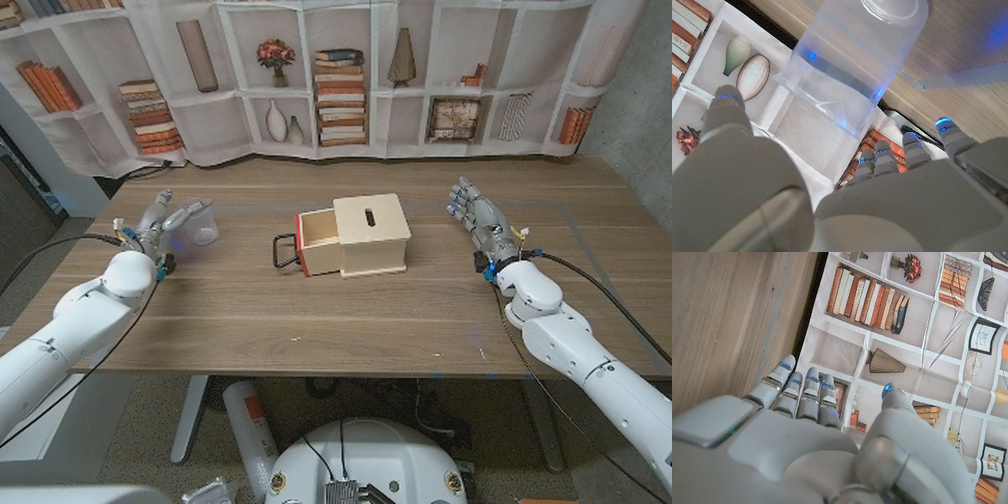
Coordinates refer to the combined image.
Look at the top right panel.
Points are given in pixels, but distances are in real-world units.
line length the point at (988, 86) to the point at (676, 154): 0.569m
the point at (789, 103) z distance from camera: 0.478m
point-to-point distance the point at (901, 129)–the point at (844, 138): 0.132m
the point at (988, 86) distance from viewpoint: 0.184m
